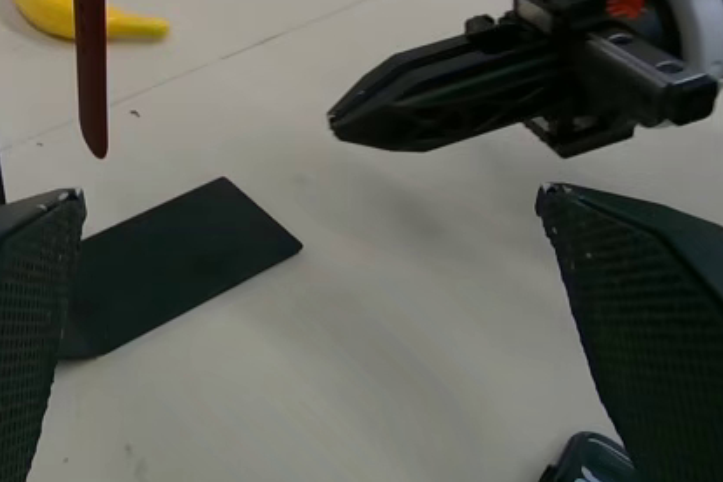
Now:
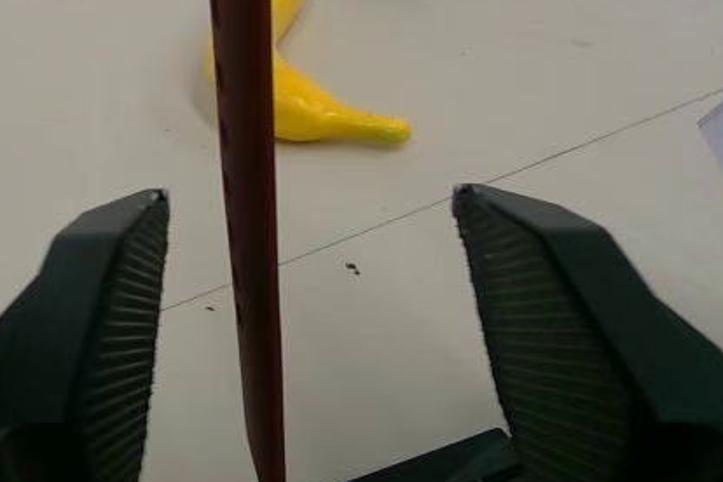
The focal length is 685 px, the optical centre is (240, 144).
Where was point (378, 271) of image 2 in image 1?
[154, 114]
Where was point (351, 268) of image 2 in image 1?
[134, 113]
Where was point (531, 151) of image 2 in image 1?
[254, 39]
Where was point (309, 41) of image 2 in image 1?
out of view
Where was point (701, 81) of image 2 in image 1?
out of view
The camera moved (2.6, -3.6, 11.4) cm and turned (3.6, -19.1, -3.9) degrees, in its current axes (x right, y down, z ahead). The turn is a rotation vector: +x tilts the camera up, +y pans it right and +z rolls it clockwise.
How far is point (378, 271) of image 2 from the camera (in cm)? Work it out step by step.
Match in image 1: (154, 114)
Lens distortion: small
Without the rotation = (154, 114) rotated by (-3.6, 19.1, 3.9) degrees = (386, 159)
Disparity in y = 159 − 271 = -112 px
Pixels from centre = 159 − 144 = 15 px
Depth = (focal length × move down − pixels from centre × move ahead) / disparity = (685 × (-3.6) − 15 × 11.4) / (-112) = (-2466 − 171) / (-112) = -2637 / (-112) = 23.5 cm
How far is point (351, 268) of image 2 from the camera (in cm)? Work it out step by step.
Match in image 1: (134, 113)
Lens distortion: small
Without the rotation = (134, 113) rotated by (-3.6, 19.1, 3.9) degrees = (365, 157)
Disparity in y = 157 − 268 = -111 px
Pixels from centre = 157 − 144 = 13 px
Depth = (focal length × move down − pixels from centre × move ahead) / disparity = (685 × (-3.6) − 13 × 11.4) / (-111) = (-2466 − 148.2) / (-111) = -2614.2 / (-111) = 23.6 cm
